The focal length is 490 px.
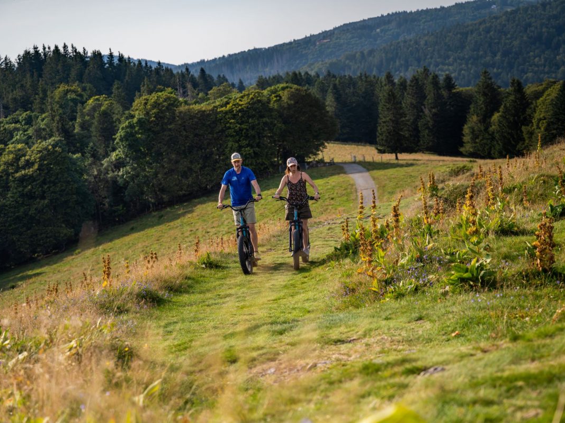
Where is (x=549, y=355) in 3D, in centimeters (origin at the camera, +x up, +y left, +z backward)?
(-114, -211, -392)

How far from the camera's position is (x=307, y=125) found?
2764 inches

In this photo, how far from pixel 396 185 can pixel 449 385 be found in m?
43.6

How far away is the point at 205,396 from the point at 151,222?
54671 millimetres

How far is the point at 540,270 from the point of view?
6.75 meters

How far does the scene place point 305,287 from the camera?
33.8 ft

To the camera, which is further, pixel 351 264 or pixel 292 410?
pixel 351 264

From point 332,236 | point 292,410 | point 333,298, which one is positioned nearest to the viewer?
point 292,410

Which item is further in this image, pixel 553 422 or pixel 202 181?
pixel 202 181

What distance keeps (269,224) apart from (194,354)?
18.0m

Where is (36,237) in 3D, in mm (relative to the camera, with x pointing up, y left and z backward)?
(-2814, 26996, -53936)

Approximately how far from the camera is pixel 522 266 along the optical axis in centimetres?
704

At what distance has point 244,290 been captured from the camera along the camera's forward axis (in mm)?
10721

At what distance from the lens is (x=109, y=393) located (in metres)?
4.02

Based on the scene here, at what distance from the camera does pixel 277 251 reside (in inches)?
635

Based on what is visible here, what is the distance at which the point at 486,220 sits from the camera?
983 cm

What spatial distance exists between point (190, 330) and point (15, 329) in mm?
2441

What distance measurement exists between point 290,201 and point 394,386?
28.7ft

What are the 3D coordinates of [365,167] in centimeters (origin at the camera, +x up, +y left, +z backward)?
(574, -1072, -6420)

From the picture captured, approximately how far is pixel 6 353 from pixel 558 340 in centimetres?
578

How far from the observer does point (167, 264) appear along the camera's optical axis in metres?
13.2

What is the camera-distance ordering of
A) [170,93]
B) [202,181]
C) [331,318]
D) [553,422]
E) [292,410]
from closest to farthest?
[553,422], [292,410], [331,318], [202,181], [170,93]

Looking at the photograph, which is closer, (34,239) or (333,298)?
(333,298)
